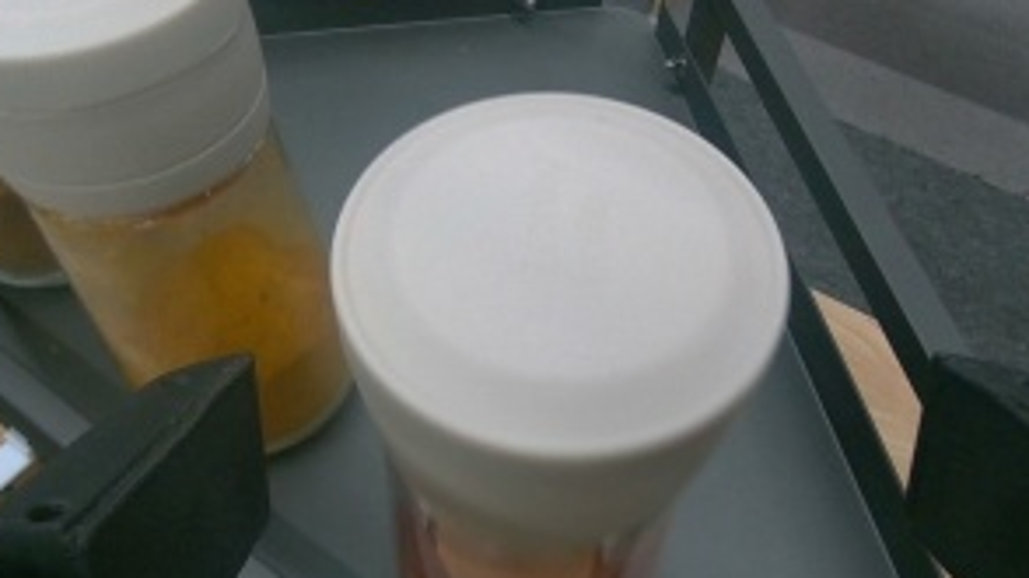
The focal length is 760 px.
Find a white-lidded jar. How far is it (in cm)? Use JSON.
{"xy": [71, 19], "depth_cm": 11.1}
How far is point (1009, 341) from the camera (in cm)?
110.0
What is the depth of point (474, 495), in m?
0.102
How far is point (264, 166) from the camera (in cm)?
15.0
